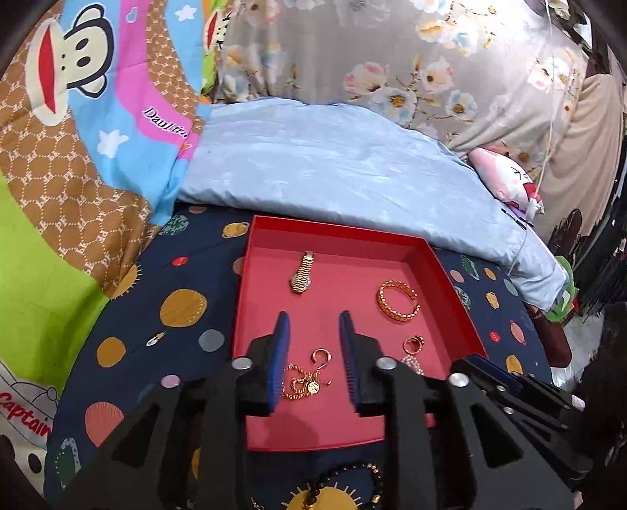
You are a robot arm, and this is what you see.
What's the distance from my viewpoint to the red tray at x=352, y=288? about 11.5in
For my depth test, please say which of point x=338, y=80 and point x=397, y=227 is the farther object. point x=338, y=80
Camera-to-point x=330, y=440 range? about 6.2in
Estimate depth: point x=392, y=79. about 31.6in
Can you see whether point x=466, y=84 or point x=491, y=223 is farther from the camera? point x=466, y=84
How far into the scene is point x=495, y=319, counting from the camera? about 12.0in
Tell me the distance between point x=466, y=84 and point x=495, y=319. about 41.6in
Estimate the true distance between the red tray at x=352, y=288 and point x=491, y=223. about 20.4in
